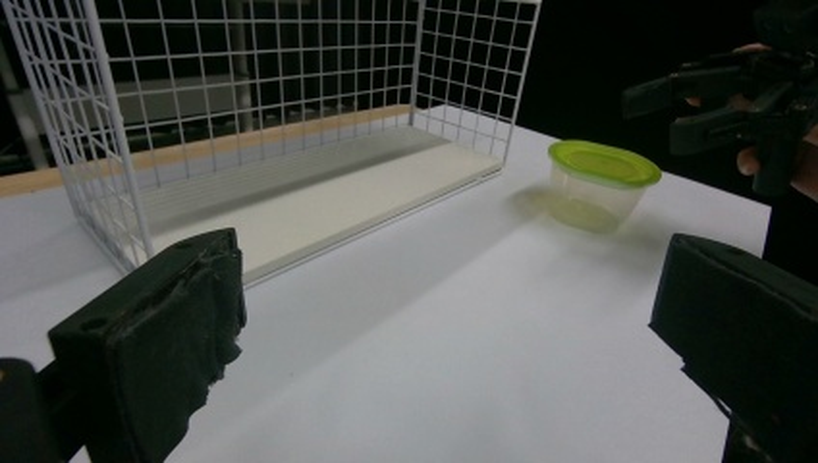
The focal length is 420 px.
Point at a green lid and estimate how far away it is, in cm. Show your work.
Position in the image: (602, 164)
Opposite edges: (551, 151), (657, 178)
Apparent size = √((657 − 551)² + (178 − 151)²) = 109 px
Physical size ≈ 9.6 cm
Depth = focal length × physical size ÷ apparent size = 420 × 9.6 ÷ 109 = 37.0 cm
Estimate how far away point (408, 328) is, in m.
0.263
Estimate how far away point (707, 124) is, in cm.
28.8
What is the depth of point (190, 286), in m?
0.068
